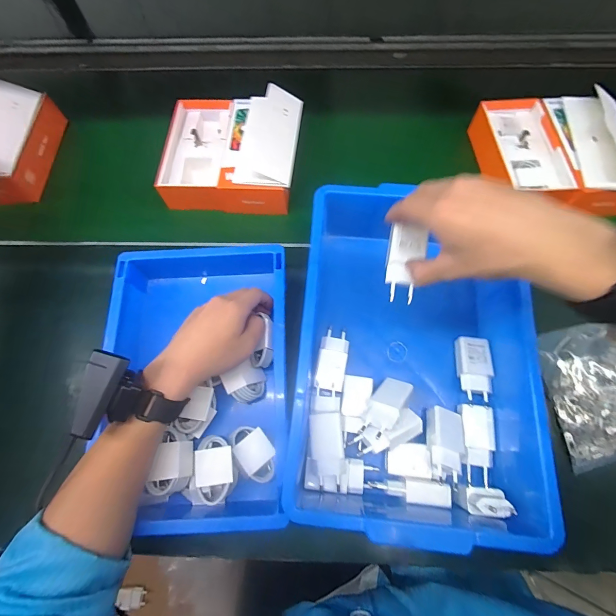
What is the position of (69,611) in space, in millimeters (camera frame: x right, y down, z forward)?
(-183, 232, 251)

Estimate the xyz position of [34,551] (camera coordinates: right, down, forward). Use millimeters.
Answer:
(-211, 188, 252)

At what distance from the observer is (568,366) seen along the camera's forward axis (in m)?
0.41

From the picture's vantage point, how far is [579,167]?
1.522ft

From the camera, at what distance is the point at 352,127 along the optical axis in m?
1.07

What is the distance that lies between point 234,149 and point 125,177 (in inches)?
11.17

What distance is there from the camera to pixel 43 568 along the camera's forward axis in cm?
25.1

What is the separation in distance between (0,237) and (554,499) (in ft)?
2.51

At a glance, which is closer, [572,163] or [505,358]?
[505,358]

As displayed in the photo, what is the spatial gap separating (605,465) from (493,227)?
36.0 cm

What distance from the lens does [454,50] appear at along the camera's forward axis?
2.155ft

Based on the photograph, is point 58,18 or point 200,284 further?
point 58,18

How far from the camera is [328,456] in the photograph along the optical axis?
1.150 ft

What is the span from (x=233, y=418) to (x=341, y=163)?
3.219 feet

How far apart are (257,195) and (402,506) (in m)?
0.44

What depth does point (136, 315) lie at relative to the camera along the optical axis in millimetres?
436

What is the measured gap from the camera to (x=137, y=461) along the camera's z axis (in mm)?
301

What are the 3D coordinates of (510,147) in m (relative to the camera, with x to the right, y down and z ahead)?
(0.312, -0.248, 0.504)

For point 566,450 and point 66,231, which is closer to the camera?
point 566,450

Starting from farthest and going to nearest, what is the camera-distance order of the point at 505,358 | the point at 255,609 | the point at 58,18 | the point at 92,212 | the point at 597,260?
the point at 58,18 > the point at 92,212 > the point at 255,609 > the point at 505,358 > the point at 597,260

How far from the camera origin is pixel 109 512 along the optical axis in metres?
0.28

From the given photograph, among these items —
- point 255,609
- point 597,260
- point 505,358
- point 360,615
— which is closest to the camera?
point 597,260

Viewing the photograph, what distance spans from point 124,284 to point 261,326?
0.591 feet
